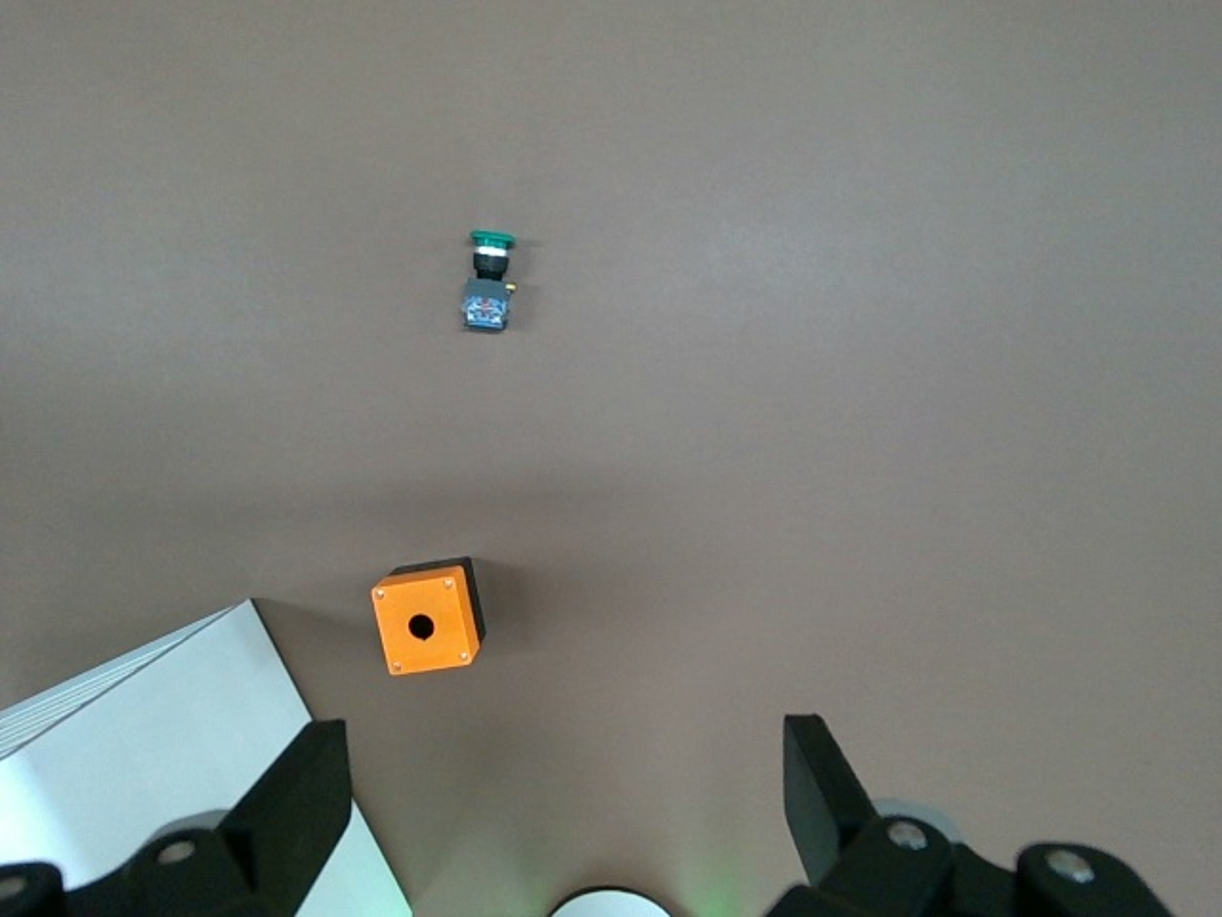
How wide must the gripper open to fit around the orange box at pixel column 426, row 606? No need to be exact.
3 inches
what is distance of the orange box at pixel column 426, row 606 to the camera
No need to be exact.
24 inches
